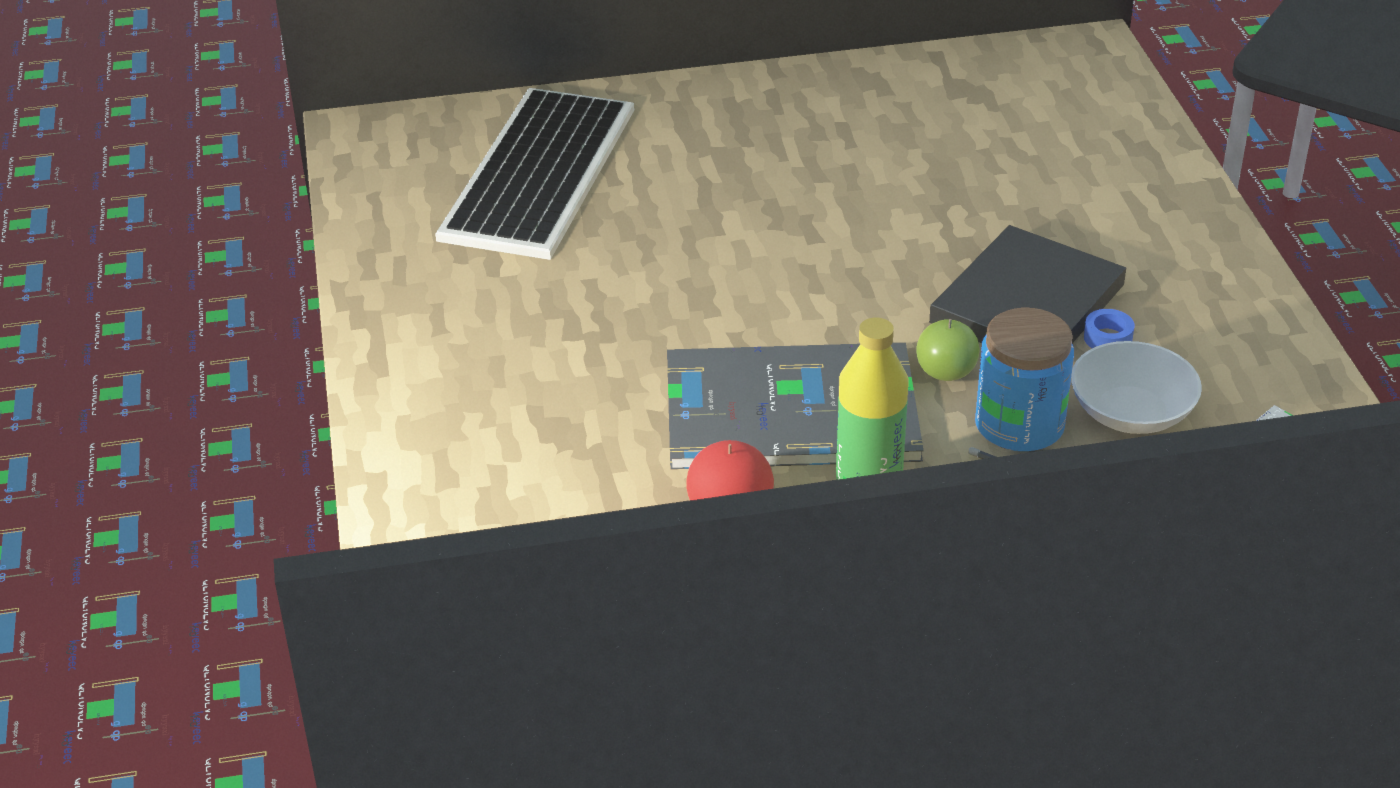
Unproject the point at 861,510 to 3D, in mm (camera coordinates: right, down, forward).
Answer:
(98, 71, 1292)

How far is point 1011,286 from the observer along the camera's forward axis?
2.178 meters

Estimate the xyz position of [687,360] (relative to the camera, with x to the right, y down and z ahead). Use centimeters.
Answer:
(-1.2, -3.3, 211.1)

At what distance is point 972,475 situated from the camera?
1301mm

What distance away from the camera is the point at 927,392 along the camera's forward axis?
82.27 inches

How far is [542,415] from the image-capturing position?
6.798 feet

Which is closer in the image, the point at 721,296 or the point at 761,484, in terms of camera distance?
the point at 761,484

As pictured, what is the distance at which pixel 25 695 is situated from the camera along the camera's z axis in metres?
2.878

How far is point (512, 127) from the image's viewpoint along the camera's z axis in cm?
243.1

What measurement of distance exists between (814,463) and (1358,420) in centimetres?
74.4

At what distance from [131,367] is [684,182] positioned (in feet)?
4.540

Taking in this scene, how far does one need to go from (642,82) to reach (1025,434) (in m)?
0.769

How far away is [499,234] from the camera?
2.273 metres

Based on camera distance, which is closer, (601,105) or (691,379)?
(691,379)

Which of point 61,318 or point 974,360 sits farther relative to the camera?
point 61,318

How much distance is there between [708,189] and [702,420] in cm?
40.7

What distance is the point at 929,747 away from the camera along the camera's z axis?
4.758ft
